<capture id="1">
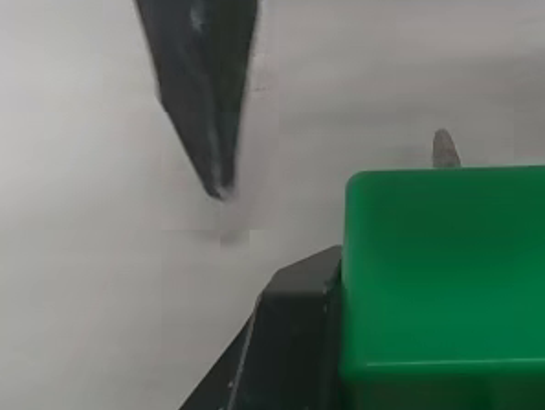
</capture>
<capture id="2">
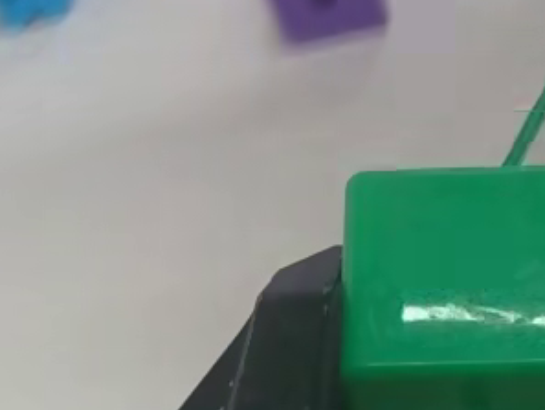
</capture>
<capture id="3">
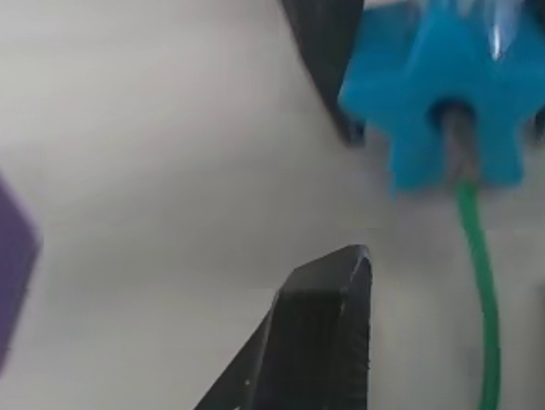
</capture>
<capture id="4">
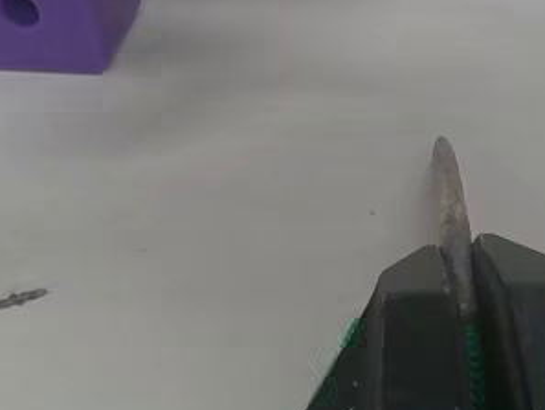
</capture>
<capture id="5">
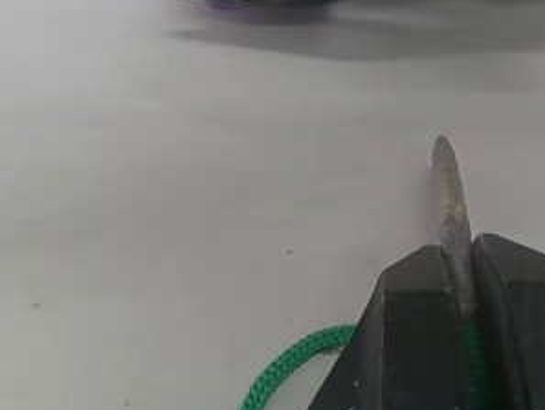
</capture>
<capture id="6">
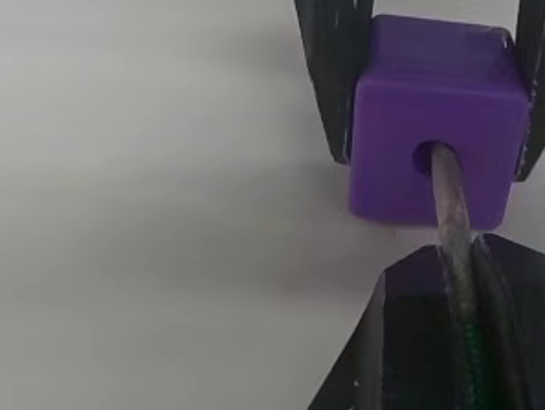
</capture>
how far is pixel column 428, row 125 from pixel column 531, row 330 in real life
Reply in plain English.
A straight line from pixel column 531, row 330 to pixel column 428, row 125 would be 2.1 in long.
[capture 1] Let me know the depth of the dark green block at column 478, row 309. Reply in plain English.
The distance from the camera to the dark green block at column 478, row 309 is 2.8 in.
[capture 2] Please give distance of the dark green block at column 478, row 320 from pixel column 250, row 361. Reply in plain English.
Measured in 3D, the distance from the dark green block at column 478, row 320 to pixel column 250, row 361 is 0.9 in.
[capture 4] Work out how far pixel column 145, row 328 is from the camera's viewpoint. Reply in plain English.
The depth of pixel column 145, row 328 is 4.5 in.
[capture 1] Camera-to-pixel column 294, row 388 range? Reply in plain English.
The distance from the camera to pixel column 294, row 388 is 2.6 in.
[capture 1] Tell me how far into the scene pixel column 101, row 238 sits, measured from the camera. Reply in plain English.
Pixel column 101, row 238 appears at a camera distance of 5.1 in.
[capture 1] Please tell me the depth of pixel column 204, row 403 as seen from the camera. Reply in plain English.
From the lens, pixel column 204, row 403 is about 2.7 in away.
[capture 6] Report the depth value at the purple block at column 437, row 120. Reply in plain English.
Along the camera's viewing axis, the purple block at column 437, row 120 is 4.5 in out.
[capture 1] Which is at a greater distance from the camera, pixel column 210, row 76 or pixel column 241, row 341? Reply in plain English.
Ranking pixel column 210, row 76 and pixel column 241, row 341 by depth, the farther comes out as pixel column 210, row 76.
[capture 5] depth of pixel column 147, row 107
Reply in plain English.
Pixel column 147, row 107 is at a depth of 6.1 in.
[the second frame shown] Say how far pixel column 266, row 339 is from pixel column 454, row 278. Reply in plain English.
The actual distance between pixel column 266, row 339 and pixel column 454, row 278 is close to 0.8 in.
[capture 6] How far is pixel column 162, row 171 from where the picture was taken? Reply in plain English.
The distance between the lens and pixel column 162, row 171 is 5.9 in.
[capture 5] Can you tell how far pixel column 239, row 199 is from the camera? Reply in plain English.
The scene depth at pixel column 239, row 199 is 5.3 in.
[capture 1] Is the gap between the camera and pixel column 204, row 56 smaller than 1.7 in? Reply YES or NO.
NO
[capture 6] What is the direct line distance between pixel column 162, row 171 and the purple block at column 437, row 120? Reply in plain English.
As the crow flies, pixel column 162, row 171 to the purple block at column 437, row 120 is 2.4 in.
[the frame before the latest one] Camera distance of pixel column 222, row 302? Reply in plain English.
Pixel column 222, row 302 sits 4.7 in from the camera.
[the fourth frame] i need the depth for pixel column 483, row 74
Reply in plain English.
The depth of pixel column 483, row 74 is 6.1 in.
